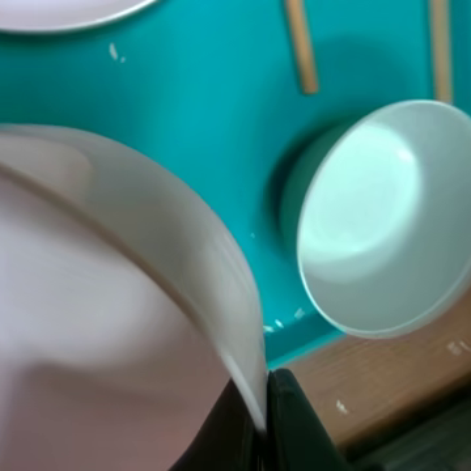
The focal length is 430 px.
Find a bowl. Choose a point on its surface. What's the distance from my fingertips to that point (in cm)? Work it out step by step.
Where the fingertips would meet: pixel (259, 387), depth ≈ 9.5 cm
Bowl: pixel (391, 200), depth ≈ 26.2 cm
Forward = object depth - fingertip depth = 26.2 - 9.5 = 16.7 cm
Right of the fingertips ≈ 8.0 cm
Down from the fingertips ≈ -5.6 cm
Distance = sqrt(forward^2 + right^2 + down^2) = sqrt(16.7^2 + 8.0^2 + (-5.6)^2) = 19.3 cm
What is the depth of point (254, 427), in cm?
6.8
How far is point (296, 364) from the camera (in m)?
0.281
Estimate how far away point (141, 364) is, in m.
0.135
